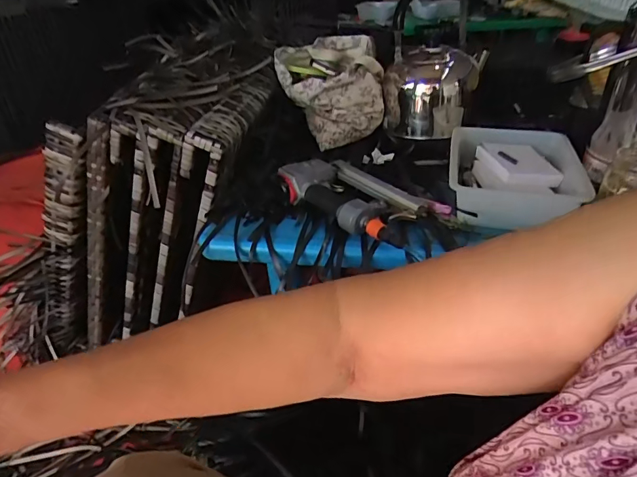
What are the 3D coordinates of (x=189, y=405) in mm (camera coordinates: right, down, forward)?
(-80, 103, 270)

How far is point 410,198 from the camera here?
2.451ft

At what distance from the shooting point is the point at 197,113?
0.77 metres

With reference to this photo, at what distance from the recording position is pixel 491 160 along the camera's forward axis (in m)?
0.80

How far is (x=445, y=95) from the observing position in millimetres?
910

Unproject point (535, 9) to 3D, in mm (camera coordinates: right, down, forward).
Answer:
(1082, -1145, 2190)

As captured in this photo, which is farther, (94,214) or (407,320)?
(94,214)

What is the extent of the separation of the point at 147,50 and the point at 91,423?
2.954ft

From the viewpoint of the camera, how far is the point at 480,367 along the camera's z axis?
266mm

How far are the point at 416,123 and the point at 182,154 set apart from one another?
2.016 feet

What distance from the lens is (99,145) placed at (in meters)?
0.80

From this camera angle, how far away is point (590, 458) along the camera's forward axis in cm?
18.5

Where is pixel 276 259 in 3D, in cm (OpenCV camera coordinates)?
(-6.8, 3.4, 71.0)

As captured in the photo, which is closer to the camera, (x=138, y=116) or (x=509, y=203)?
(x=509, y=203)

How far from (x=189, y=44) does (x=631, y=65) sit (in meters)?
0.82

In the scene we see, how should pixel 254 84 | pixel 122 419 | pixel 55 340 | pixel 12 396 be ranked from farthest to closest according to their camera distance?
pixel 55 340 > pixel 254 84 > pixel 122 419 > pixel 12 396

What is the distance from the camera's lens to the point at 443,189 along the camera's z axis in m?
0.82

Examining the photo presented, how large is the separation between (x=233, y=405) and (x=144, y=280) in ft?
2.59

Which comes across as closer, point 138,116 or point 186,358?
point 186,358

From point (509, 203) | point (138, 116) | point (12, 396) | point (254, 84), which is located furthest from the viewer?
point (254, 84)

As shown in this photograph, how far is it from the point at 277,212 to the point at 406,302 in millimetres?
532

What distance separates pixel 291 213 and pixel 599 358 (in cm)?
62.5

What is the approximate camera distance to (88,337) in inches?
44.40
